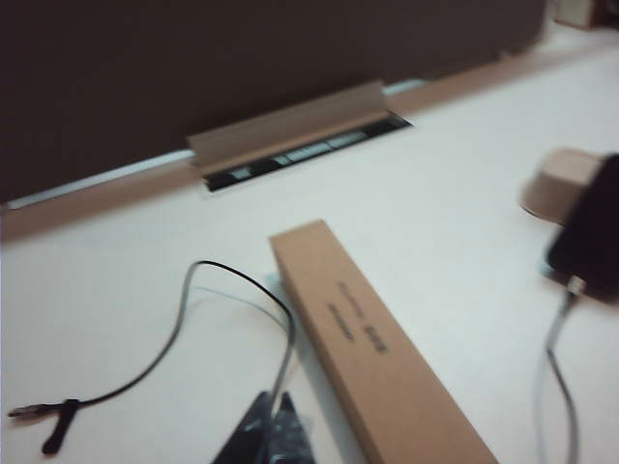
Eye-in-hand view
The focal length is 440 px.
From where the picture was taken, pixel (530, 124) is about 72.5 cm away.
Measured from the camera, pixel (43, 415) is 41.3 cm away.
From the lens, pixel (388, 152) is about 71.1 cm away.
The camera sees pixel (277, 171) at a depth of 70.8 cm.
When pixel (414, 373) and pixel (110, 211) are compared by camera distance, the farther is pixel (110, 211).
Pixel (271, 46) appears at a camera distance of 71.8 cm.
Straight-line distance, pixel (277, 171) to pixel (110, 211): 26.2 cm.
